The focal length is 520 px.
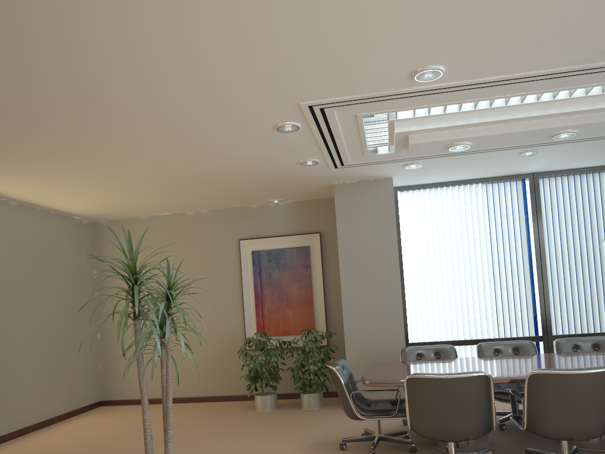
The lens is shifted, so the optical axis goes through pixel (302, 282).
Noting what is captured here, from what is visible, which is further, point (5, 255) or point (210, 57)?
point (5, 255)

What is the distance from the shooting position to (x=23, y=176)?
5697mm

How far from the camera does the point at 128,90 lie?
3.70 metres

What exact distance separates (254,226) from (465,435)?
5.12m

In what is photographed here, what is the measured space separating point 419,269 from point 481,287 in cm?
91

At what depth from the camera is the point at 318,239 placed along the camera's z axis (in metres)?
7.96

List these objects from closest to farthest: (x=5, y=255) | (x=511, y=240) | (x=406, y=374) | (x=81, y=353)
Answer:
(x=406, y=374), (x=5, y=255), (x=511, y=240), (x=81, y=353)

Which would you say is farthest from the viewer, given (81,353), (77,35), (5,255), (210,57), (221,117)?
(81,353)

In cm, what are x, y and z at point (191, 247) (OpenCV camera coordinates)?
(-179, -56, 835)

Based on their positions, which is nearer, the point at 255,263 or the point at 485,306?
the point at 485,306

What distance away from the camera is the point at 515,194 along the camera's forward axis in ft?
24.2

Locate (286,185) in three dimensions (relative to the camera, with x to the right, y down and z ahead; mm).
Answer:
(-219, -1298, 7010)

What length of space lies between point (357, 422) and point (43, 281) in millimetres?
4770

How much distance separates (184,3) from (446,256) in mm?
5607

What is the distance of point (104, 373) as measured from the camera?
28.0 ft

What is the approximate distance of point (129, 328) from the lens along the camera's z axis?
850cm

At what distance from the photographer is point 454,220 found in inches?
295

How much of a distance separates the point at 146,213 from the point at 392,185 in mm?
3919

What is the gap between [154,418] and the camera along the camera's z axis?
23.8 ft

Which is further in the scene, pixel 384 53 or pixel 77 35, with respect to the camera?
pixel 384 53

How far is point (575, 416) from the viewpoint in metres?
3.73

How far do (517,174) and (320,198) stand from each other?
9.28 feet

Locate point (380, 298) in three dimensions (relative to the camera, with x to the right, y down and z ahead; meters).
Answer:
(1.04, 0.22, 6.90)
